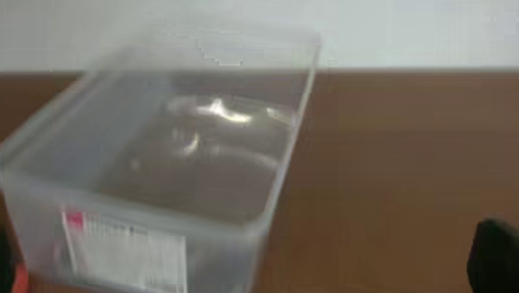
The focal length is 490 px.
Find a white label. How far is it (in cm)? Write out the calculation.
Position in the image: (131, 256)
Opposite edges: (67, 242), (185, 271)
Size in the image = sqrt((185 - 67)^2 + (271 - 242)^2) = 122 px
Real size: about 7.9 cm
Depth = focal length * real size / size in the image = 490 * 7.9 / 122 = 31.7 cm
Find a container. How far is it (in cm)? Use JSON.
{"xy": [139, 172], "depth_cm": 45.6}
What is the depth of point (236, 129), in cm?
53.2
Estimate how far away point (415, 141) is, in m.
0.531
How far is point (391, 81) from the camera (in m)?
0.657
